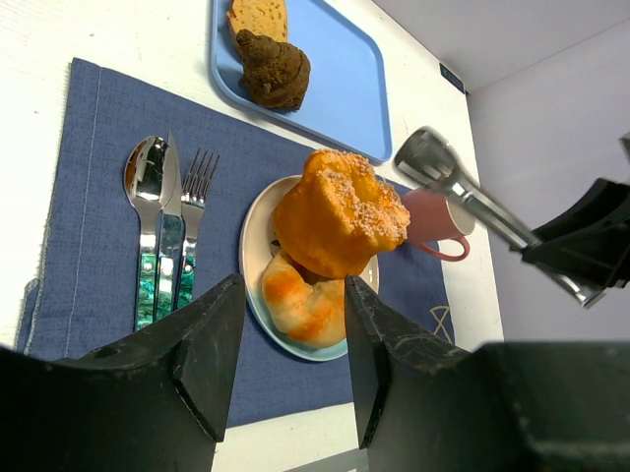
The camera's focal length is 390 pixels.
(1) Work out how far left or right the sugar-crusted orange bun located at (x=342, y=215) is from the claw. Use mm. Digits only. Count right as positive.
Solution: +34
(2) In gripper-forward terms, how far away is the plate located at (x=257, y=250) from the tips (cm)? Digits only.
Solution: 15.5
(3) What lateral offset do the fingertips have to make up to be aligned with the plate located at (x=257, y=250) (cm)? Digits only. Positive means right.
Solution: -4.6
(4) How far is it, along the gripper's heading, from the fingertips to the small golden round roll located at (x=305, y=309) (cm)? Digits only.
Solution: 10.0
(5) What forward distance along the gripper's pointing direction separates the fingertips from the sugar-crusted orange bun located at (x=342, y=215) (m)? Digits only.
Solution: 0.147
